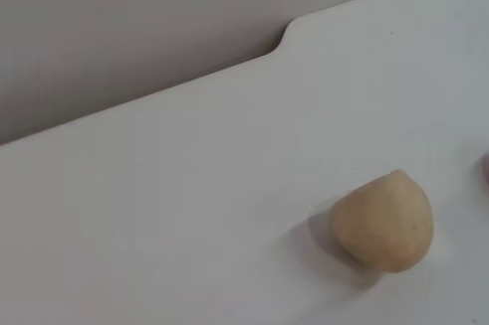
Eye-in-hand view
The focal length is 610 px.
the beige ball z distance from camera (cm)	31.6
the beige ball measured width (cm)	5.3
